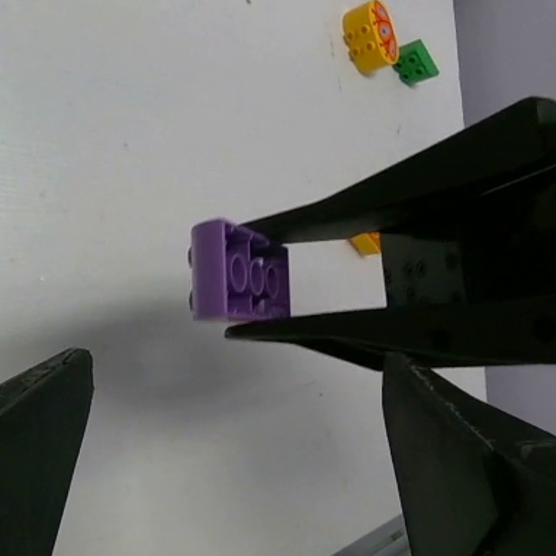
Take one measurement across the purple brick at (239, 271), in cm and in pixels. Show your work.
Actual size ≈ 3.2 cm
Edge pixels: (239, 225), (239, 320)
Size in the image = 320 − 225 = 95 px
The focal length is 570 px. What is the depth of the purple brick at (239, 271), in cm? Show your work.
Depth = focal length × actual size / size in the image = 570 × 3.2 / 95 = 19.2 cm
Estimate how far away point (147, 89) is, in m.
0.394
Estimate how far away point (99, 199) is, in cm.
36.3
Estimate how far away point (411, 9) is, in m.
0.661
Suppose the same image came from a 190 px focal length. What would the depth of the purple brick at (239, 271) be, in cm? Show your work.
Depth = focal length × actual size / size in the image = 190 × 3.2 / 95 = 6.4 cm
